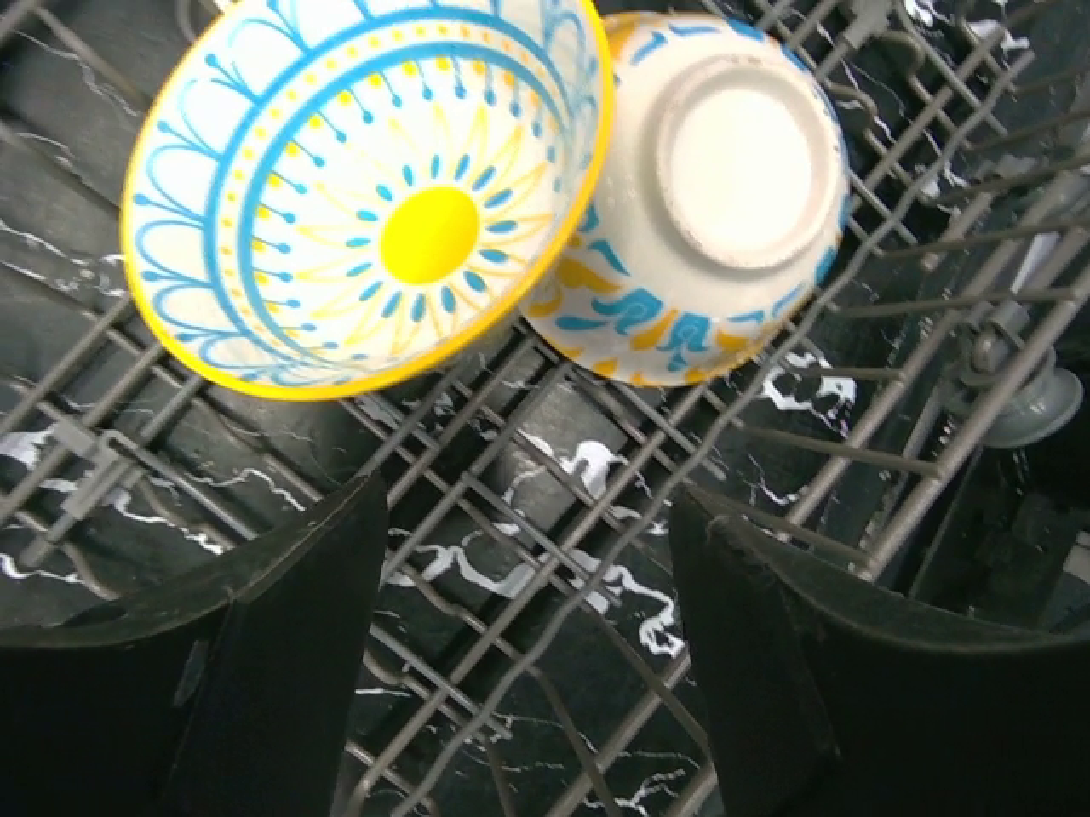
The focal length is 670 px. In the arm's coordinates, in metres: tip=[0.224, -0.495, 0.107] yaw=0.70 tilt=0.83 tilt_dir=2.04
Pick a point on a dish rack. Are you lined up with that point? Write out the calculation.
Dish rack: at (542, 467)
Spot straight below the gripper: (468, 451)
Error right in the image ≈ 0.026 m
Error up in the image ≈ -0.006 m
Image right, in the arm's axes = (cos(yaw), sin(yaw)) = (cos(0.70), sin(0.70)) = (0.765, 0.644)
Image up, in the arm's axes = (-sin(yaw), cos(yaw)) = (-0.644, 0.765)
Move = error right × image right + error up × image up = 0.026 × (0.765, 0.644) + (-0.006) × (-0.644, 0.765) = (0.024, 0.012) m
Target = tip + move = (0.224, -0.495) + (0.024, 0.012) = (0.248, -0.483) m
Length of the move = √(0.024² + 0.012²) = 0.027 m
Lined up (within 0.02 m)? 0.027 ≥ 0.02, so no
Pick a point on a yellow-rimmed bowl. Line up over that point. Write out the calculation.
Yellow-rimmed bowl: at (361, 174)
Spot straight below the gripper: (468, 451)
Error right in the image ≈ -0.036 m
Error up in the image ≈ 0.085 m
Image right, in the arm's axes = (cos(yaw), sin(yaw)) = (cos(0.70), sin(0.70)) = (0.765, 0.644)
Image up, in the arm's axes = (-sin(yaw), cos(yaw)) = (-0.644, 0.765)
Move = error right × image right + error up × image up = -0.036 × (0.765, 0.644) + 0.085 × (-0.644, 0.765) = (-0.082, 0.042) m
Target = tip + move = (0.224, -0.495) + (-0.082, 0.042) = (0.142, -0.453) m
Length of the move = √((-0.082)² + 0.042²) = 0.092 m
Lined up before moving (within 0.02 m)? 0.092 ≥ 0.02, so no
